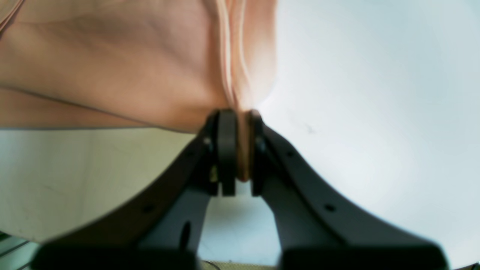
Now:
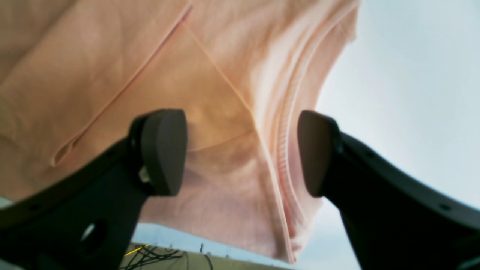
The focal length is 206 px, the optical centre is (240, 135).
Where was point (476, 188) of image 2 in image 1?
out of view
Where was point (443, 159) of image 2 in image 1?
out of view
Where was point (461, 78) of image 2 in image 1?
out of view
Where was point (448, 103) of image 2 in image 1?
out of view
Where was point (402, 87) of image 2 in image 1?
out of view
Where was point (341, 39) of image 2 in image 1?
out of view
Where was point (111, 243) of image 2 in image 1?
on the gripper
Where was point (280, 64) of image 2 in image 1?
out of view
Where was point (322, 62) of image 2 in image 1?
out of view
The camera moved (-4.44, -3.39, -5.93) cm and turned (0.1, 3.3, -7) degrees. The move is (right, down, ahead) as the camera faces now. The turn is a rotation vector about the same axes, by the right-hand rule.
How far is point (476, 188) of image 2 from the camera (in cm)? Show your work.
Same point in image 1: out of view, so can't triangulate
Estimated depth ≈ 17.0 cm
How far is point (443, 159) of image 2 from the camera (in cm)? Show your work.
Same point in image 1: out of view, so can't triangulate
Estimated depth ≈ 16.8 cm
